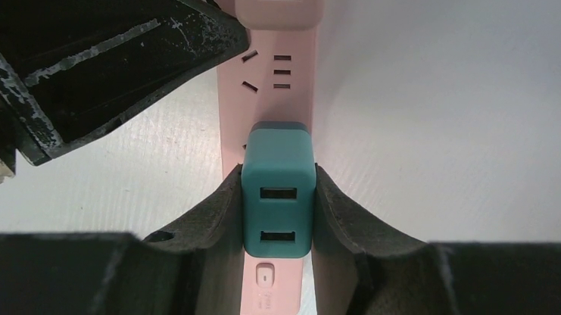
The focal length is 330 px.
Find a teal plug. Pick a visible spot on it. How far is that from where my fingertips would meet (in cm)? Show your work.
Where the fingertips would meet: pixel (279, 170), depth ≈ 14.9 cm
Teal plug: pixel (278, 167), depth ≈ 11.5 cm
Forward = object depth - fingertip depth = 11.5 - 14.9 = -3.4 cm
Right of the fingertips ≈ 0.0 cm
Down from the fingertips ≈ -0.5 cm
Straight-line distance = sqrt(forward^2 + right^2 + down^2) = sqrt((-3.4)^2 + 0.0^2 + (-0.5)^2) = 3.4 cm
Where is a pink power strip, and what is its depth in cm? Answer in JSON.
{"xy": [265, 78], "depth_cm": 14.4}
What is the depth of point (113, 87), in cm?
10.8
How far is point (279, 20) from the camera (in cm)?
9.4
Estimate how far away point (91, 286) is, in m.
0.031
